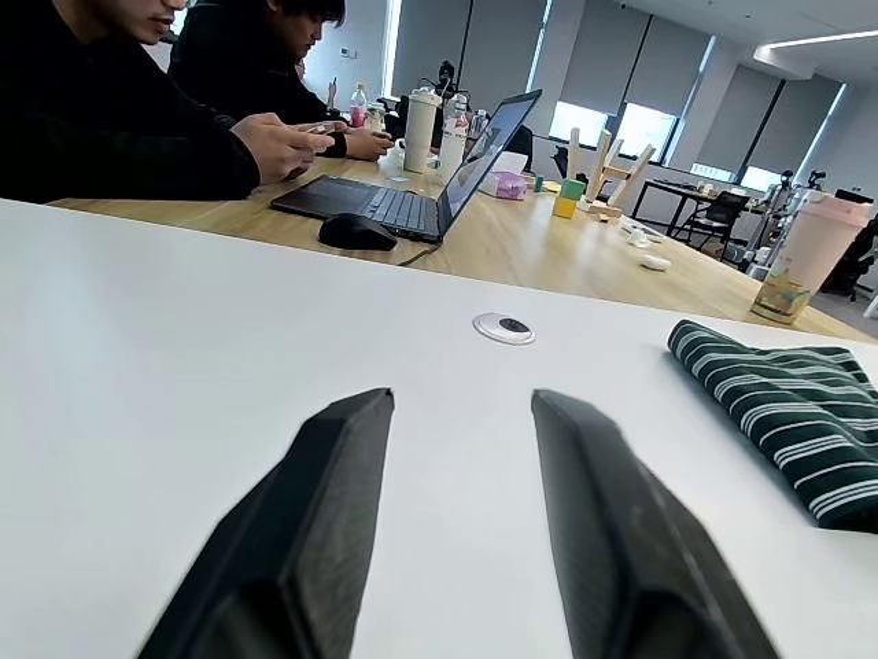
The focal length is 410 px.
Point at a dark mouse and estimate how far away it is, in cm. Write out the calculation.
Pixel: (346, 232)
Endpoints: (320, 230), (389, 233)
Apparent span = sqrt((389 - 320)**2 + (233 - 230)**2) = 69 px
True span ~ 8.0 cm
Distance = focal length * true span / apparent span = 410 * 8.0 / 69 = 47.5 cm
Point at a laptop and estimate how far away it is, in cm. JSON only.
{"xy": [413, 216], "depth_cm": 63.7}
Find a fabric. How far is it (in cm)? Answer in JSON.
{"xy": [803, 404], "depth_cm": 27.9}
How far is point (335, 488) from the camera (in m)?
0.06
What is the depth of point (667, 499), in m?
0.06
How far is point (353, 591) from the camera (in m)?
0.07
